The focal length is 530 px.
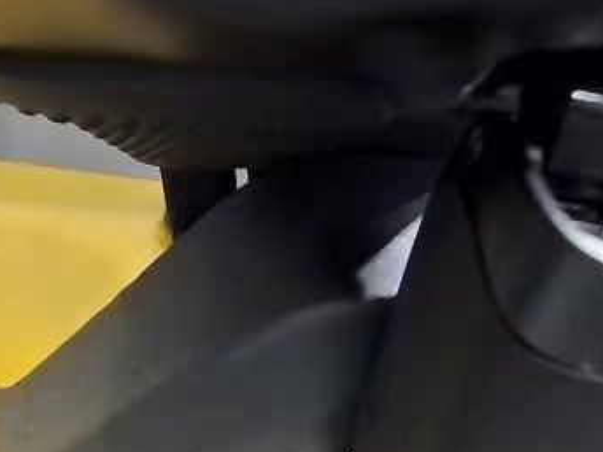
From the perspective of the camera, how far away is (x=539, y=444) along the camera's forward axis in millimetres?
64

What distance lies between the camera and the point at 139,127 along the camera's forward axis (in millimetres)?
71

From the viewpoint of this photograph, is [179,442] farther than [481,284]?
Yes

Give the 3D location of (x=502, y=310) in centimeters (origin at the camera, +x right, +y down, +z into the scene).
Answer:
(2.3, 1.0, 6.0)

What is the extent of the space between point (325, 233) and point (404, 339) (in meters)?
0.020

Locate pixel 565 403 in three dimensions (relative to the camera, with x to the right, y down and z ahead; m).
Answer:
(0.032, 0.022, 0.062)

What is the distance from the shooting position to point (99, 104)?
65mm

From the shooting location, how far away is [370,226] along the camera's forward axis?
8.1 cm

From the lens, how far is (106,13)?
0.054m

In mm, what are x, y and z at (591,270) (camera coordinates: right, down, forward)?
(30, 5, 54)

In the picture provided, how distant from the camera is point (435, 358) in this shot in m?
0.067

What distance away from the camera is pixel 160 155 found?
0.086 meters

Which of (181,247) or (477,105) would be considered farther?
(181,247)

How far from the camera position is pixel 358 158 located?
88mm

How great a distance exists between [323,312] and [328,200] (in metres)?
0.019

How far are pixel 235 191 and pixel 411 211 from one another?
32mm

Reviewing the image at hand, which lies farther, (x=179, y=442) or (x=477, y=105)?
(x=179, y=442)

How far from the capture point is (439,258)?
6.6 centimetres

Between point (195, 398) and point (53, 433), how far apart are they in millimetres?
46
